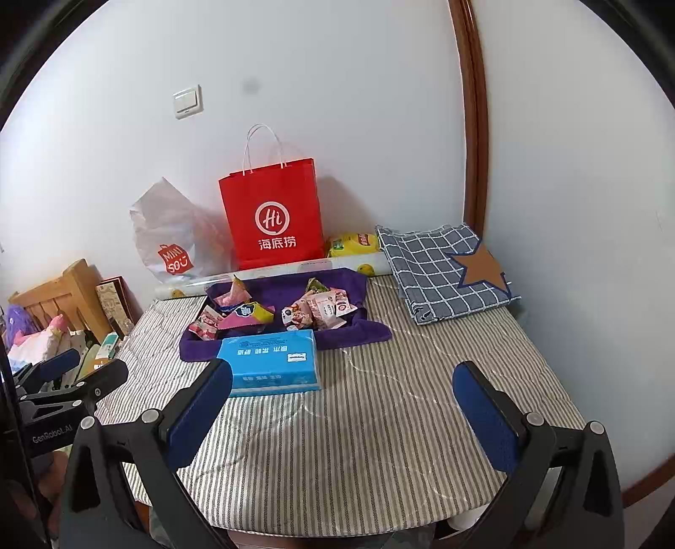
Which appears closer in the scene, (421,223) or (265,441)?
(265,441)

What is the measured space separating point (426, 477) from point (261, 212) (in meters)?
0.61

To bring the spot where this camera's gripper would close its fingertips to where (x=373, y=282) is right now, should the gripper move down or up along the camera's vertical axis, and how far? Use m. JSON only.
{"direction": "up", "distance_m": 0.047}

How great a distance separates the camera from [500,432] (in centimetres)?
6.5

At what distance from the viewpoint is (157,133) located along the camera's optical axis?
520mm

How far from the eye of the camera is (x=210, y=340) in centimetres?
42.1

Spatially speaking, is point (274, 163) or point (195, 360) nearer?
point (195, 360)

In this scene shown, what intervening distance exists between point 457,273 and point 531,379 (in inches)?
11.60

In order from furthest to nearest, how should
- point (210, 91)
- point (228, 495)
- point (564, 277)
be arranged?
point (210, 91) → point (564, 277) → point (228, 495)

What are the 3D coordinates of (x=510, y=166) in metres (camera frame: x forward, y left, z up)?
(0.512, -0.429, 0.310)

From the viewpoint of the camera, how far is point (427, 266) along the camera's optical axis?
0.58m

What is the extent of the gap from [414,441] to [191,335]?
0.43 metres

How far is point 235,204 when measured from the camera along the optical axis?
0.56 meters

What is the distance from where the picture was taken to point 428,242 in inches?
25.15

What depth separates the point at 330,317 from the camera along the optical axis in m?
0.47

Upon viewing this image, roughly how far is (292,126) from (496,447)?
72.9cm

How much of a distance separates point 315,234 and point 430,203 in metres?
0.37

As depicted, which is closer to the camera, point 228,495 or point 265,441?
point 228,495

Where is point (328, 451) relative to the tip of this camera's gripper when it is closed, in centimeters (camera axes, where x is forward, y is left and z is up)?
(15.7, 2.0, -17.5)

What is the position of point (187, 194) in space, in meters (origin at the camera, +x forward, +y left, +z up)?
(0.640, 0.461, 0.275)

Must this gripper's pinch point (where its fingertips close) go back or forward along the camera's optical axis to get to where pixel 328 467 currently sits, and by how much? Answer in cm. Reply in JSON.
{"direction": "forward", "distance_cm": 13.8}

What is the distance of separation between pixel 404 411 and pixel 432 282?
29.8cm

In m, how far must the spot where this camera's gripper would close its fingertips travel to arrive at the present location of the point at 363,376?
0.28

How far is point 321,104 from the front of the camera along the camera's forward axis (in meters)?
0.56

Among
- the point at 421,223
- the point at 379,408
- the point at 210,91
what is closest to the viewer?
the point at 379,408

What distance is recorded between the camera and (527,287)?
530 millimetres

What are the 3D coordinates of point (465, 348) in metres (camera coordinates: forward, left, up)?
(0.412, -0.214, -0.107)
